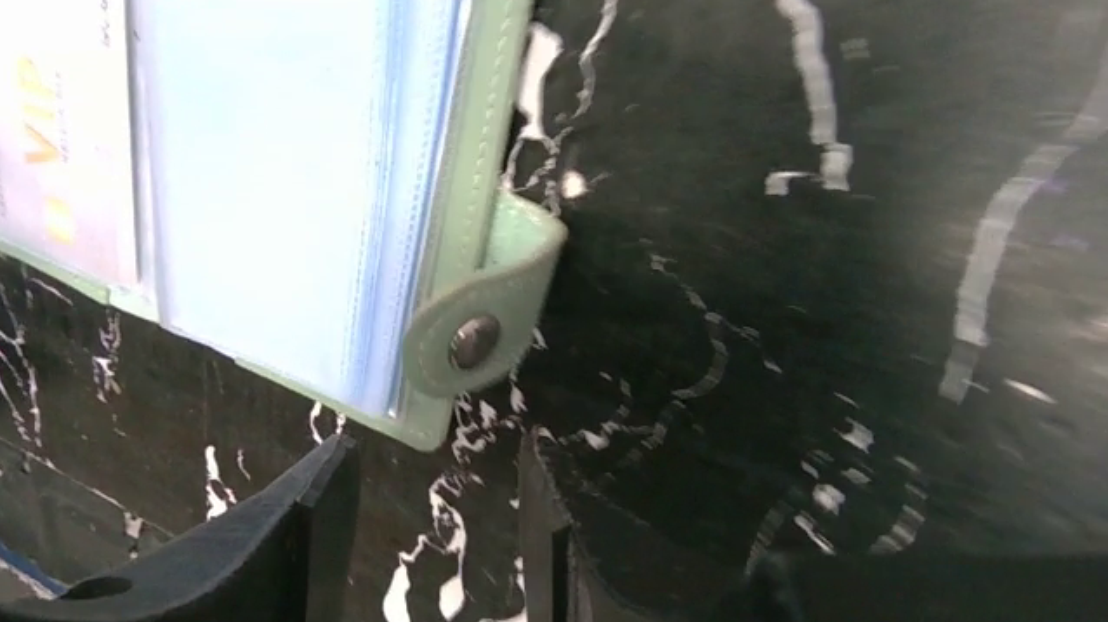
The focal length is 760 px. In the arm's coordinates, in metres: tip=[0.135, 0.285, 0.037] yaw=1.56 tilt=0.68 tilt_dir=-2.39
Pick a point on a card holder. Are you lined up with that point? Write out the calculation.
Card holder: at (230, 131)
Going straight down, the gripper lands at: (479, 414)
Error right in the picture ≈ -0.053 m
Error up in the picture ≈ 0.058 m
Picture right, in the arm's axes = (cos(yaw), sin(yaw)) = (cos(1.56), sin(1.56)) = (0.011, 1.000)
Picture up, in the arm's axes = (-sin(yaw), cos(yaw)) = (-1.000, 0.011)
Move = error right × picture right + error up × picture up = -0.053 × (0.011, 1.000) + 0.058 × (-1.000, 0.011) = (-0.059, -0.052) m
Goal = tip + move = (0.135, 0.285) + (-0.059, -0.052) = (0.076, 0.233) m
Distance to move = √((-0.059)² + (-0.052)²) = 0.079 m
Lined up (within 0.02 m)? 0.079 ≥ 0.02, so no
